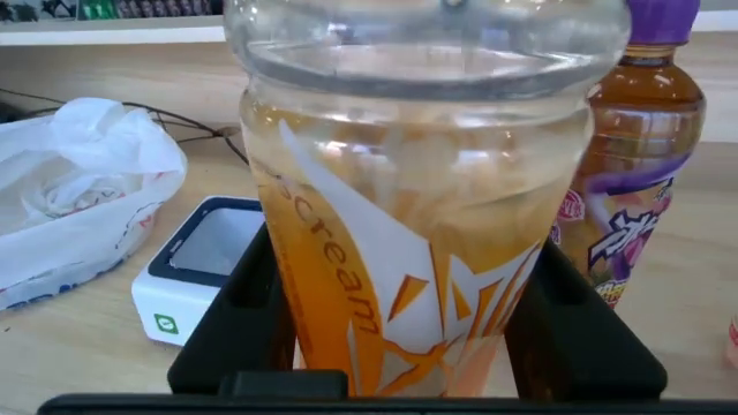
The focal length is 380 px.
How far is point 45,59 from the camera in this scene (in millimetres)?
707

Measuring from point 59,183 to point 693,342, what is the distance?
662 mm

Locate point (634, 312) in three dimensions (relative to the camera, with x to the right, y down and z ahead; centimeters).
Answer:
(20.3, 8.0, 28.5)

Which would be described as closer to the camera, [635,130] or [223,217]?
[635,130]

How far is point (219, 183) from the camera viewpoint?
0.512 metres

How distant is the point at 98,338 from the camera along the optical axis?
29.2 centimetres

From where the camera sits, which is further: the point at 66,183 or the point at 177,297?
the point at 66,183

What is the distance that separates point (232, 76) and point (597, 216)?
24.12 inches

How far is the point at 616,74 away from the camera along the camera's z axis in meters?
0.164

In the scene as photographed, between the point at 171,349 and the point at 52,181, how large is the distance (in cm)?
34.2

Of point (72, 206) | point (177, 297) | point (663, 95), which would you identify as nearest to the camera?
point (663, 95)

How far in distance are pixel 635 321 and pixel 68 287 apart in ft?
1.572

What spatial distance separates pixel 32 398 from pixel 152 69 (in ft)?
1.905

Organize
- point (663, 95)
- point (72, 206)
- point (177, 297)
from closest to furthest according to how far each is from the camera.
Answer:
point (663, 95) < point (177, 297) < point (72, 206)

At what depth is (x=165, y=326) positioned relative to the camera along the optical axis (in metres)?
0.265

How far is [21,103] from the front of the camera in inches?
30.61

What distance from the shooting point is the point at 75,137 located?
365 mm

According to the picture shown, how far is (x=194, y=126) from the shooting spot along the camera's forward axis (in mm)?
690

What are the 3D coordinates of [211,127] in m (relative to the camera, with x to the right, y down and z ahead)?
(-0.288, -0.148, 0.686)

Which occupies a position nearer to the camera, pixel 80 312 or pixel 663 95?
pixel 663 95

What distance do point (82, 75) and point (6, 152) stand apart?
38.0cm

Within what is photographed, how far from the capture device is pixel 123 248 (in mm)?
369

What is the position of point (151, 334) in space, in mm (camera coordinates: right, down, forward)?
(-160, 93, 274)
